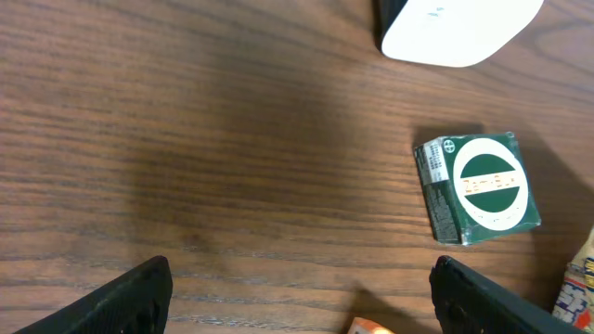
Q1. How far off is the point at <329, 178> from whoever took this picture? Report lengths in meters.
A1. About 0.175 meters

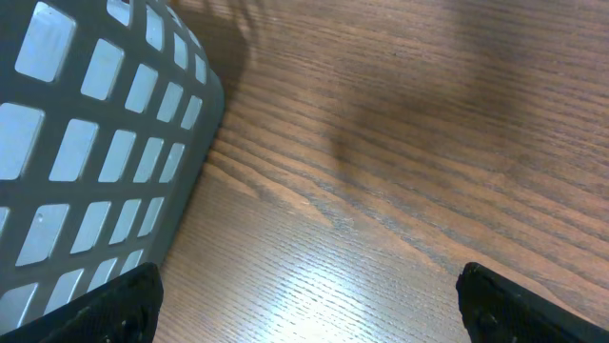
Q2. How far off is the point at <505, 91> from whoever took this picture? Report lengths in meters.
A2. About 0.194 meters

